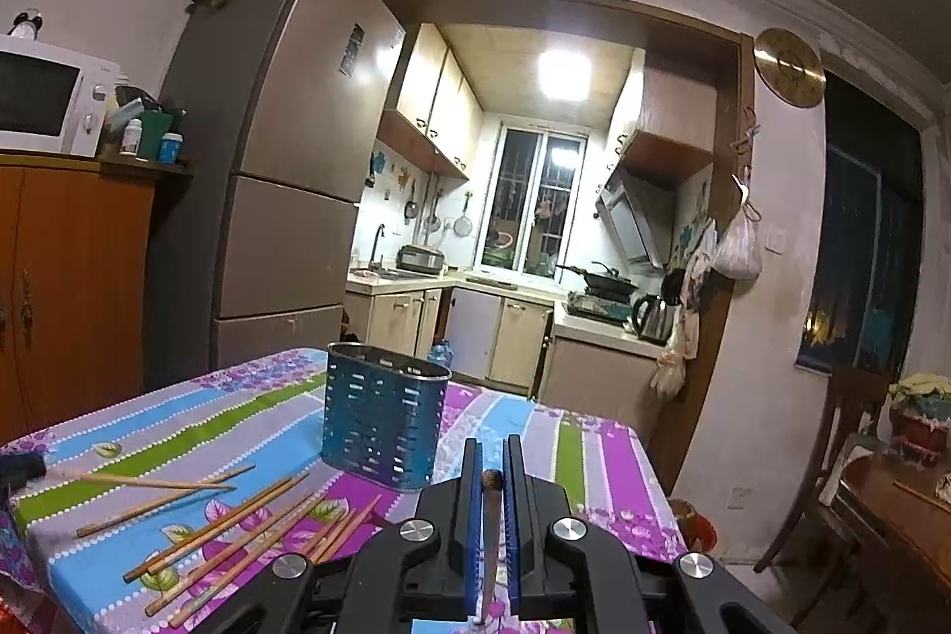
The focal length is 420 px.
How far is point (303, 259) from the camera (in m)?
1.102
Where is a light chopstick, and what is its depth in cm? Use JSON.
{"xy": [208, 484], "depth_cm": 34.7}
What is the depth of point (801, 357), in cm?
126.1
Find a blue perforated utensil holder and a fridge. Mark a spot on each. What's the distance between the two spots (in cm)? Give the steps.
Blue perforated utensil holder: at (383, 398), depth ~ 43.4 cm
Fridge: at (279, 77), depth ~ 77.5 cm
Gap across the image ~ 81.6 cm
Depth gap = 77.5 - 43.4 = 34.1 cm
Distance = sqrt(gap across the image**2 + depth gap**2) = sqrt(81.6**2 + 34.1**2) = 88.4 cm
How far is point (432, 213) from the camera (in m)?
3.530
